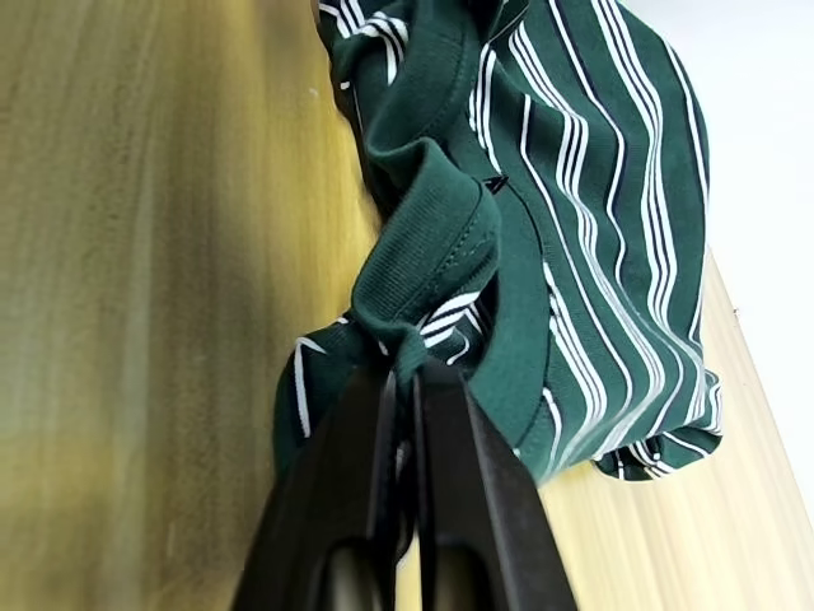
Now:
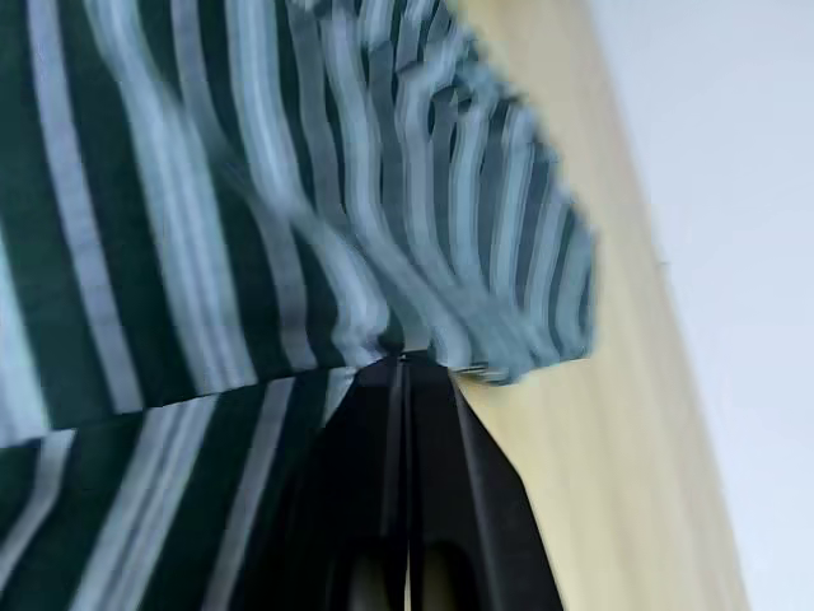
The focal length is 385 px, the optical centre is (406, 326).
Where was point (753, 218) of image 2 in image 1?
out of view
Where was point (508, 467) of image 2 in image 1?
on the gripper
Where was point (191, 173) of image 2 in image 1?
hidden
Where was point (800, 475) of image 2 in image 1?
out of view
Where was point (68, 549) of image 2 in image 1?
on the gripper
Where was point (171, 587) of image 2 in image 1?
on the gripper
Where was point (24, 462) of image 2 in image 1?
on the gripper
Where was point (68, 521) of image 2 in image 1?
on the gripper
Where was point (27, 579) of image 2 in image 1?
on the gripper
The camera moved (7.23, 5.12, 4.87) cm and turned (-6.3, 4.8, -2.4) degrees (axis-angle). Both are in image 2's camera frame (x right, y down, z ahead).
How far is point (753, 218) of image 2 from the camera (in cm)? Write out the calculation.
Same point in image 1: out of view, so can't triangulate
Depth ~ 47.9 cm
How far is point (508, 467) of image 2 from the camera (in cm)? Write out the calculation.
Same point in image 1: it moves with the camera, so can't triangulate
Depth ~ 6.3 cm
